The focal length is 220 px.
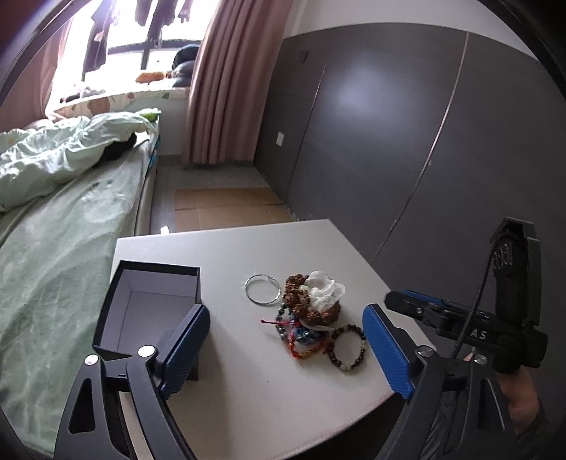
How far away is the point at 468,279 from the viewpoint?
0.462 meters

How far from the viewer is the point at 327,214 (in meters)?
1.036

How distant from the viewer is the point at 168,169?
1.473 m

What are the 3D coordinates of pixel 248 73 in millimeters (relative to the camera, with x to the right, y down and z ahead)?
(-266, -1255, 1201)

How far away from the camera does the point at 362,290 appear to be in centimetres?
34.5

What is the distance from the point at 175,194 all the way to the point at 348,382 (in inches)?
53.74

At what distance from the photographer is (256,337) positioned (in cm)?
24.7

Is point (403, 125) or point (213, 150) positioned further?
point (213, 150)

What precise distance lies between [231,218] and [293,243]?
0.841 meters

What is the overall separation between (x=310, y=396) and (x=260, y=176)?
1653 millimetres

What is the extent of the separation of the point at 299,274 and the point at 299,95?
1234 millimetres

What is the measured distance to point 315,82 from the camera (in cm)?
94.3

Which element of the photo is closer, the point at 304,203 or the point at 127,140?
the point at 127,140

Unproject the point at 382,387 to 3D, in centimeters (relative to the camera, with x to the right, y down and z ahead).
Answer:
(12.5, 18.0, 21.4)

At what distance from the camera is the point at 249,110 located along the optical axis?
141.5 cm

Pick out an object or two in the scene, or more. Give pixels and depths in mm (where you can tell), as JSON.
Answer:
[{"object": "dark grey wall panel", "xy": [407, 142], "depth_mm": 594}, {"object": "white table", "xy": [248, 255], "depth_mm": 352}, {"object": "silver hoop", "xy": [263, 289]}, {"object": "dark bead bracelet", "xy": [347, 347]}, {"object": "open dark box", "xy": [149, 304], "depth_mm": 231}]

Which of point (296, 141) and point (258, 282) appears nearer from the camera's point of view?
point (258, 282)

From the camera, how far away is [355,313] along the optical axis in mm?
306
